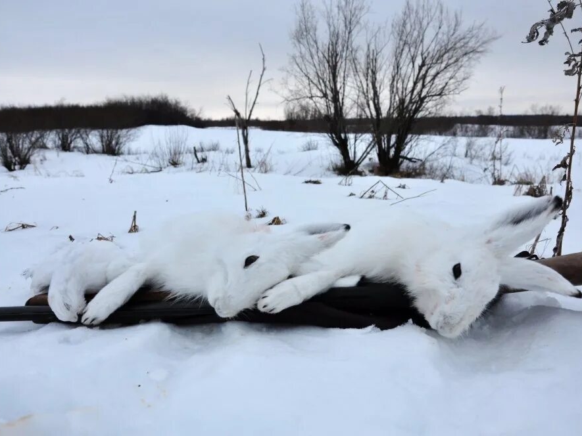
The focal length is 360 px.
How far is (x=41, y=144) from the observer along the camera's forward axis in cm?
1832

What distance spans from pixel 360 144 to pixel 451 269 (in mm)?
12723

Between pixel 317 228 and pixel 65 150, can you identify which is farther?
pixel 65 150

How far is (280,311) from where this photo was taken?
1810 mm

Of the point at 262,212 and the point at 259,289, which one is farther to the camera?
the point at 262,212

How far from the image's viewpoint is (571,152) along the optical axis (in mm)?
2759

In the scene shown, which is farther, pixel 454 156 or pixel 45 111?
pixel 45 111

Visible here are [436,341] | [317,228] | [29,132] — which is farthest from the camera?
[29,132]

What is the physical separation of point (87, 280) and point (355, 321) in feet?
4.80

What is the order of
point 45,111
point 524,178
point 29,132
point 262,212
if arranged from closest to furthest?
point 262,212
point 524,178
point 29,132
point 45,111

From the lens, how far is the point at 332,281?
1.96 m

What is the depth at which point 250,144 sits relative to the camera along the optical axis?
2080cm

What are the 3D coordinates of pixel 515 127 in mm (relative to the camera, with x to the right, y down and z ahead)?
(13348, -5377, 21237)

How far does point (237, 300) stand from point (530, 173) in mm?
10705

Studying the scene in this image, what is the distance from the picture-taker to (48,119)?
843 inches

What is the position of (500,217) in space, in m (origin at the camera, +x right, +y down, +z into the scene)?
(1.10, 0.00, 1.88)

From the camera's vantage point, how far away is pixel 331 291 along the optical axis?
1.91 metres

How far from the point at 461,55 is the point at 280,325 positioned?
1152 centimetres

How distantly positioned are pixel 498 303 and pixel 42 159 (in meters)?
18.1

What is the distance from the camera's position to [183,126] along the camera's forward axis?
27.9 metres

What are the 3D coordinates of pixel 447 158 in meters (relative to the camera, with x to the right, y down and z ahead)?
(6.90, -2.62, 15.79)

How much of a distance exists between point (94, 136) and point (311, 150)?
1172 cm

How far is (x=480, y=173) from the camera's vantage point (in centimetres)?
1288
